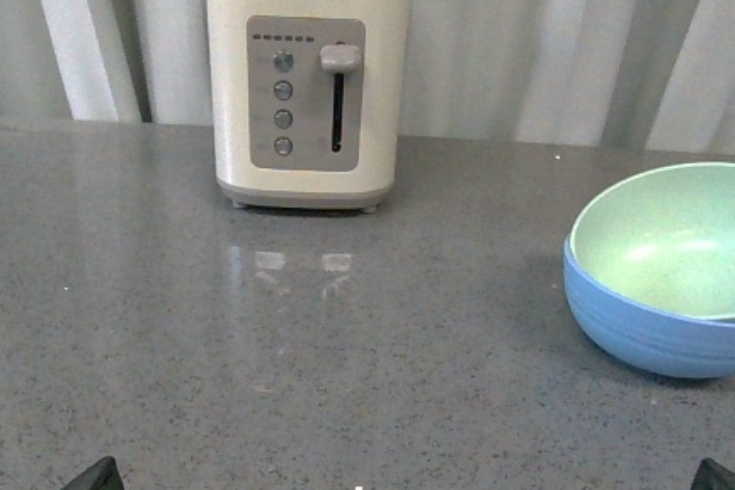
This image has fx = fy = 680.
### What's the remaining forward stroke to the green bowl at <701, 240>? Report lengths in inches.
12.9 in.

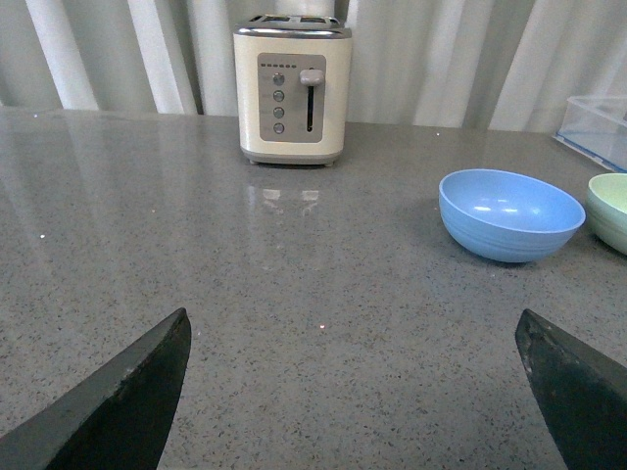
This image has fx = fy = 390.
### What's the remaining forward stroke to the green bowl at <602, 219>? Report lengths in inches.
11.3 in.

